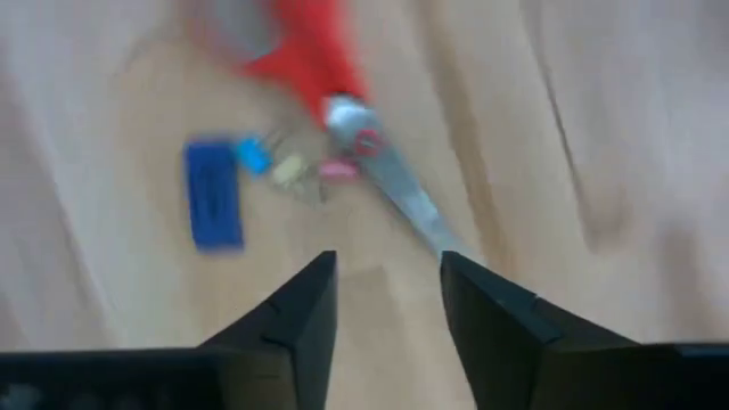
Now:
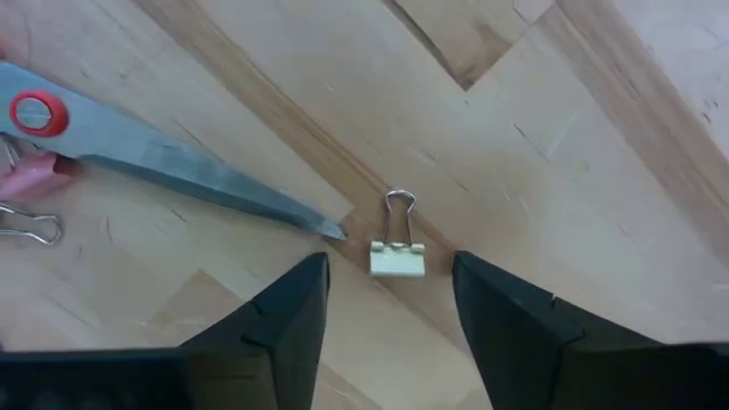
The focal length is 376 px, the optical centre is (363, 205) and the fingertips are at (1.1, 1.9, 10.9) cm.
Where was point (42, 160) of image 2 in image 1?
[353, 165]
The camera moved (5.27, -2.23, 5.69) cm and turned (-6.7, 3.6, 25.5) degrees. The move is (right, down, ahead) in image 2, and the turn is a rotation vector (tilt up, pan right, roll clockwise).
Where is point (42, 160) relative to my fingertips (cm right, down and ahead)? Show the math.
Match in image 1: (353, 165)
Lens distortion: small
Without the rotation = (353, 165) rotated by (6.7, -3.6, -25.5) degrees = (303, 135)
Shift in x = 303 - 42 = 261 px
Pixels from centre = 303 - 363 = -60 px
Depth = (focal length * move right - pixels from centre * move ahead) / shift = (376 * 5.27 - (-60) * 5.69) / 261 = (1981.52 - (-341.4)) / 261 = 2322.92 / 261 = 8.9 cm
Right of the camera = (x - centre x) * depth / focal length = (42 - 363) * 8.9 / 376 = -7.6 cm
Down from the camera = (y - centre y) * depth / focal length = (160 - 205) * 8.9 / 376 = -1.1 cm
Offset = (right, down, depth) - fingertips = (-7.6, -1.1, 8.9) - (1.1, 1.9, 10.9) = (-8.7, -3.0, -2.0) cm
Between the fingers? no
